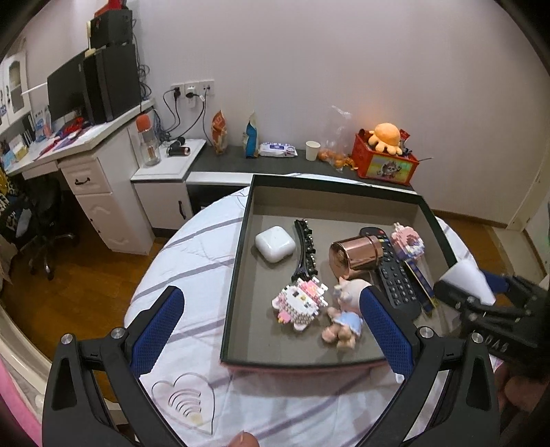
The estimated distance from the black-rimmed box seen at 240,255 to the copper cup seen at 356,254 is 0.123 metres.
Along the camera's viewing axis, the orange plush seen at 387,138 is 0.853 metres out.
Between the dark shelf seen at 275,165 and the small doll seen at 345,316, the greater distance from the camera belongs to the dark shelf.
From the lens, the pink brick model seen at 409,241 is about 0.261 metres away.
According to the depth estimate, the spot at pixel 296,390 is 0.156 metres from the camera.
